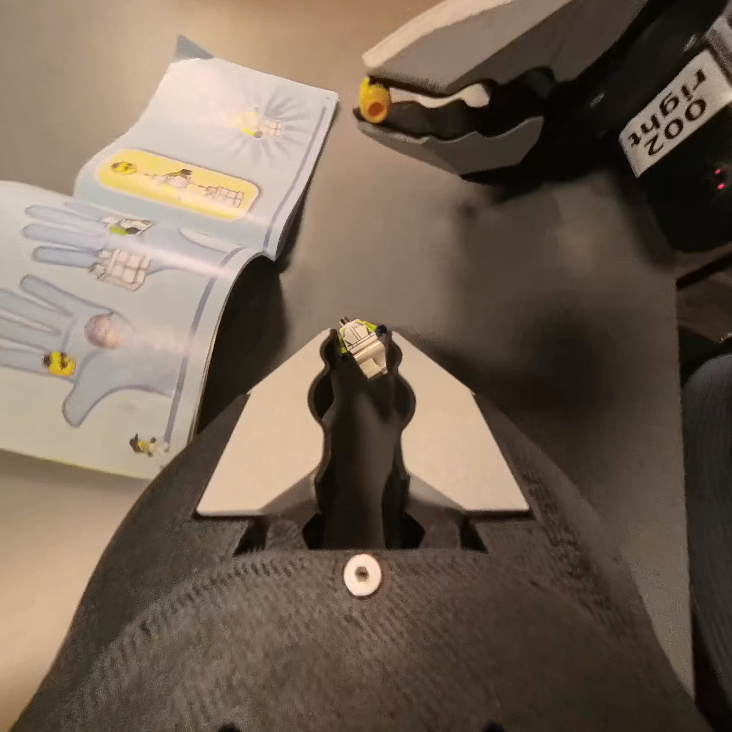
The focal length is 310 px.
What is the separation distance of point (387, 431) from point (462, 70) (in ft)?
0.441

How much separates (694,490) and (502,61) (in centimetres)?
24.6

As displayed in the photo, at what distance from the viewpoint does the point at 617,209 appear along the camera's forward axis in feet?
0.685

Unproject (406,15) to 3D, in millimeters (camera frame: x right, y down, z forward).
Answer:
(32, -277, 242)

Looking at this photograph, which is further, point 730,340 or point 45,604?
point 730,340

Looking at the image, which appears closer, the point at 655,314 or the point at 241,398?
the point at 241,398

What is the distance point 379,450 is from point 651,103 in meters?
0.220

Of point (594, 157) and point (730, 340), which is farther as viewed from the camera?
point (730, 340)

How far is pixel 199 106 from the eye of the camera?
0.187m

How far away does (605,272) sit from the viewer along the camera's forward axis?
0.628 ft

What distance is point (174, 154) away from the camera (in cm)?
17.2

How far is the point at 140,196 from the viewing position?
0.509 feet

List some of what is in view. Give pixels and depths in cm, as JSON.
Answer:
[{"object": "headless minifigure", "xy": [362, 348], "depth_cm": 14.2}]

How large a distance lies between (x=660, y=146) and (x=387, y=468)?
0.679ft

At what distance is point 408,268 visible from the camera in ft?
0.574

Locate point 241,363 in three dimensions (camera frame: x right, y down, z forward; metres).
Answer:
(-0.060, -0.001, 0.147)

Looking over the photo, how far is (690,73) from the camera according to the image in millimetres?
140

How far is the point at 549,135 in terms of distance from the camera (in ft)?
0.496
